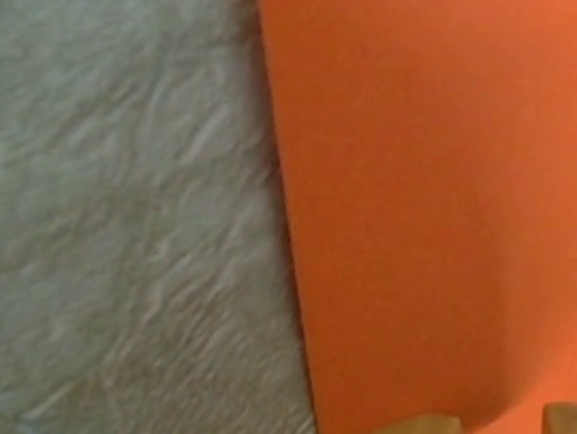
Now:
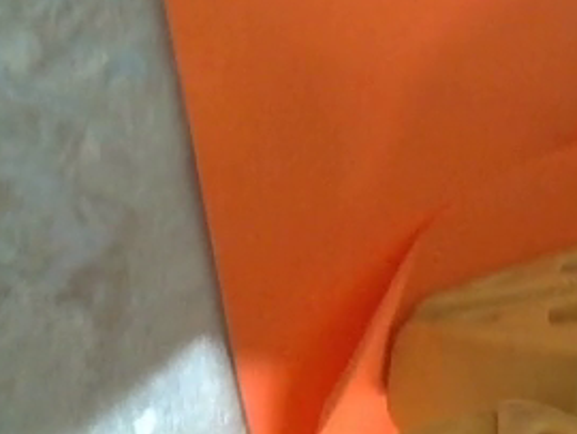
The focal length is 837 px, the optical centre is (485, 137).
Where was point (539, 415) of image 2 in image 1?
on the gripper
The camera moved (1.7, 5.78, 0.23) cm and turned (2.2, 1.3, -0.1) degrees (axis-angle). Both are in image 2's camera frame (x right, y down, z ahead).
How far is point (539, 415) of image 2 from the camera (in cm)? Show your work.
Match in image 1: it moves with the camera, so can't triangulate
Estimated depth ≈ 8.7 cm
